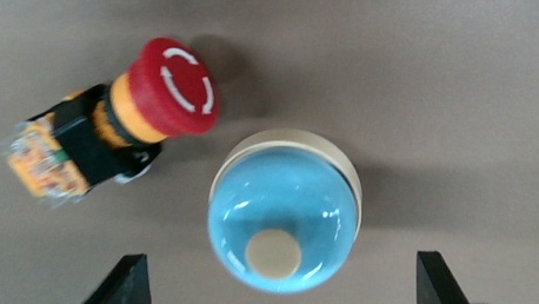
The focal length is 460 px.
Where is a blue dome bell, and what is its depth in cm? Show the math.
Position in the image: (284, 210)
Edge pixels: (284, 130), (284, 293)
Span in pixels = 293 − 130 = 163 px
Real span ≈ 6.1 cm
Distance from the camera = focal length × real span / span in pixels = 460 × 6.1 / 163 = 17.2 cm
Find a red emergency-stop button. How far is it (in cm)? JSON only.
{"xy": [110, 121], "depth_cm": 16.4}
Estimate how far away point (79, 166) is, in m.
0.171
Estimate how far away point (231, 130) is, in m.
0.191
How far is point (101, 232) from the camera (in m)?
0.214
